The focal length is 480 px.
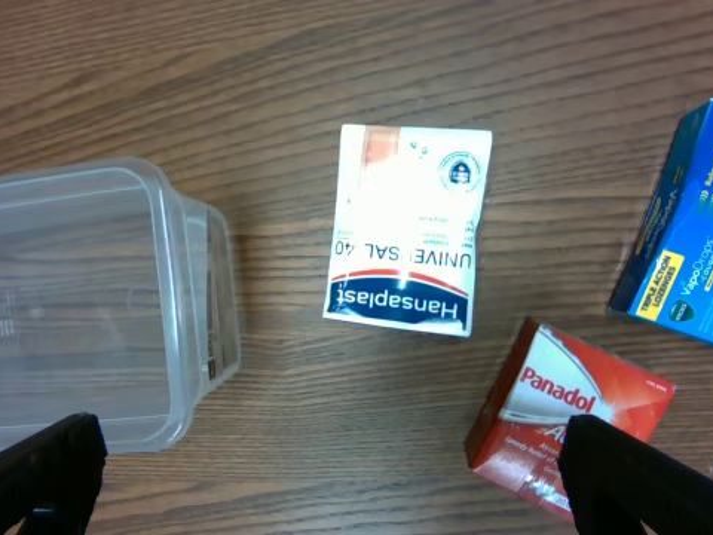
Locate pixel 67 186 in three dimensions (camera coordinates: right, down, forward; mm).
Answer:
(-143, -40, 228)

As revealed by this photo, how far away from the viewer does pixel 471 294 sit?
25.0cm

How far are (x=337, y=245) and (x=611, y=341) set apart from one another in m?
0.162

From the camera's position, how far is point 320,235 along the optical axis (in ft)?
0.982

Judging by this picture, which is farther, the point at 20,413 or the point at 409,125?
the point at 20,413

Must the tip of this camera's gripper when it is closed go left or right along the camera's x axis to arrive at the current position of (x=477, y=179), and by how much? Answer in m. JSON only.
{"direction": "right", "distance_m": 0.067}

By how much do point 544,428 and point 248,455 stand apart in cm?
17.9

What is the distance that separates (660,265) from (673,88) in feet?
0.338

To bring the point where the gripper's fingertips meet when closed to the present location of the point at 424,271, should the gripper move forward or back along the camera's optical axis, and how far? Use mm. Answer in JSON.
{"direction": "forward", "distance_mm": 158}

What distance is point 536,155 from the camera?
0.282 m

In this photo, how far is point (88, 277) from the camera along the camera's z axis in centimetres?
32.0

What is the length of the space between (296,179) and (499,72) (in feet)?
0.443

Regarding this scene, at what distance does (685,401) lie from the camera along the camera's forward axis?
274 millimetres

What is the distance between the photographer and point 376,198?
256 mm

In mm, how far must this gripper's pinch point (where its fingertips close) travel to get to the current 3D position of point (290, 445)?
226

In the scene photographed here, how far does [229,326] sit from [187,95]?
0.154m

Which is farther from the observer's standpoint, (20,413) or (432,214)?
(20,413)

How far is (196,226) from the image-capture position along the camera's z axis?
242 millimetres

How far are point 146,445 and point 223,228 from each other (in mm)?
132

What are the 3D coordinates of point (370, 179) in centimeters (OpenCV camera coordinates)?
(0.7, -4.7, 25.7)

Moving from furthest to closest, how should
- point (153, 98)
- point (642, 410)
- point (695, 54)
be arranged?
point (153, 98), point (695, 54), point (642, 410)

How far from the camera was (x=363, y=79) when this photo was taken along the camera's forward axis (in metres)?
0.294

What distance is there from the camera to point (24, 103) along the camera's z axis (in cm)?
32.6

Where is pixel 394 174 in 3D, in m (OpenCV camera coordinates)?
(0.019, -0.049, 0.255)

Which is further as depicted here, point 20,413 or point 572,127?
point 20,413

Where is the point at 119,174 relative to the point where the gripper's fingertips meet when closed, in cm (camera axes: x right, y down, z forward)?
(-10.1, -7.7, 11.7)

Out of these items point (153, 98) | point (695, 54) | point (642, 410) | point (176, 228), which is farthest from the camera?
point (153, 98)
